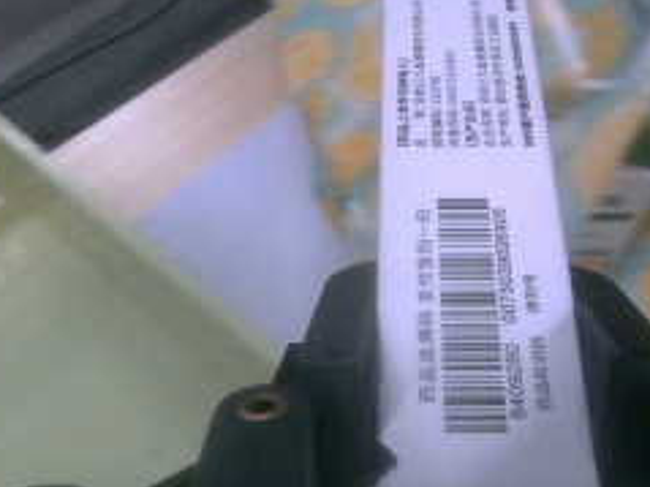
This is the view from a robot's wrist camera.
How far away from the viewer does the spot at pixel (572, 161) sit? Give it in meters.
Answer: 0.199 m.
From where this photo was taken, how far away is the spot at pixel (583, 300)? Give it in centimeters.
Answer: 8.6 cm.
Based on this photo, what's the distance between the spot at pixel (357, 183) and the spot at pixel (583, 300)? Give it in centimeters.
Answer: 26.5 cm.
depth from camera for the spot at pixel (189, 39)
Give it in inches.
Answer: 59.6 in.
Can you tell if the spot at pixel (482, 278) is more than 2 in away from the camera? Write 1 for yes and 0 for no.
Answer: 1
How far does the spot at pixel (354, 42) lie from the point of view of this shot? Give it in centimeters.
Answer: 41.4 cm.
